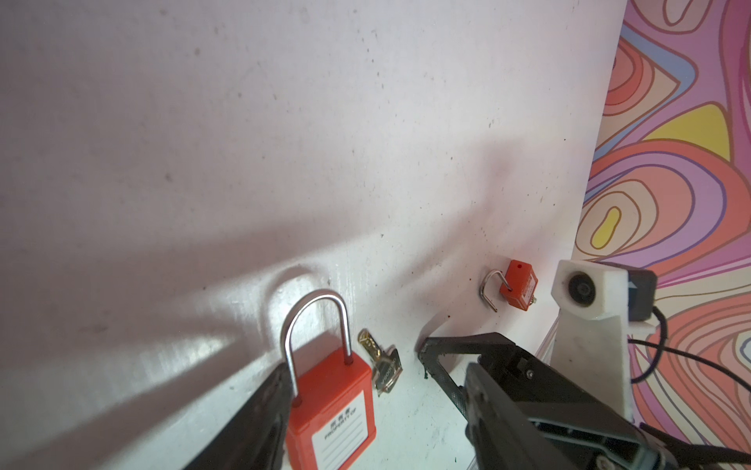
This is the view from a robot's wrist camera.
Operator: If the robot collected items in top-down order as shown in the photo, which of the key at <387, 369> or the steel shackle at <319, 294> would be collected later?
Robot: The key
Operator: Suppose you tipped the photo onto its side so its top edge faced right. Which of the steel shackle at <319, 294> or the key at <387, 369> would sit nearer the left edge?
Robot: The key
